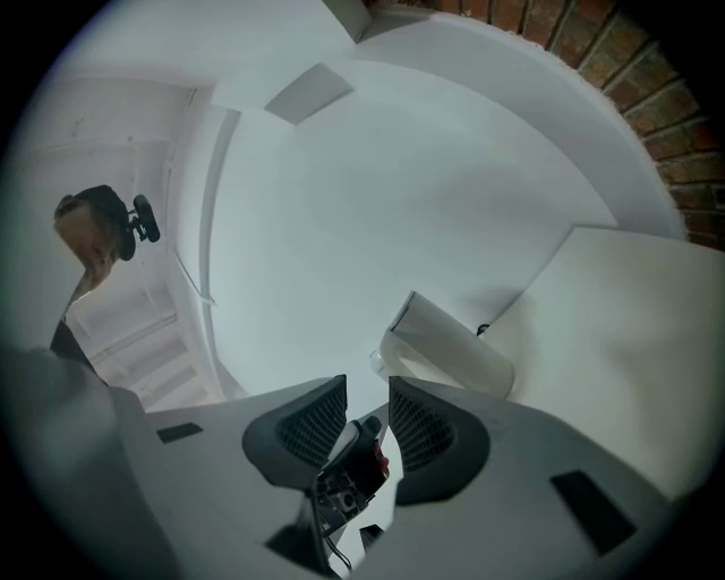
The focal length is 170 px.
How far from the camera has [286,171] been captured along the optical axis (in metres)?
0.458

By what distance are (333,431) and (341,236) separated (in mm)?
448

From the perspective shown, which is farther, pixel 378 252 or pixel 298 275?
pixel 298 275

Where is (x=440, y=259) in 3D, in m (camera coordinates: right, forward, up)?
(0.172, 0.387, 0.075)

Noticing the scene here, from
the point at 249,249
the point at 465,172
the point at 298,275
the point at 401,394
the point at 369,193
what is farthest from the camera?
the point at 249,249

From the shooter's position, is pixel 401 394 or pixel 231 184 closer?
pixel 401 394

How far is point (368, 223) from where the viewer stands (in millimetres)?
423

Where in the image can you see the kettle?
(443, 341)

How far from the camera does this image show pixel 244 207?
1.892ft

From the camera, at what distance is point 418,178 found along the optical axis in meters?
0.343

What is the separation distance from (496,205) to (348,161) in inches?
14.85

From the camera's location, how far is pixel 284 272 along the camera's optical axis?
0.588m

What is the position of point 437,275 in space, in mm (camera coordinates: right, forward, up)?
(171, 401, 38)

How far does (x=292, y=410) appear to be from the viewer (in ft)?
0.201

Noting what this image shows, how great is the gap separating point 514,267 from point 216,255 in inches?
50.08

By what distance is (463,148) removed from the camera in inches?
11.08

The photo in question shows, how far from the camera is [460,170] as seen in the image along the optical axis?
0.303 m

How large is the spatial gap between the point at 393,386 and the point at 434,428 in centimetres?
3.8
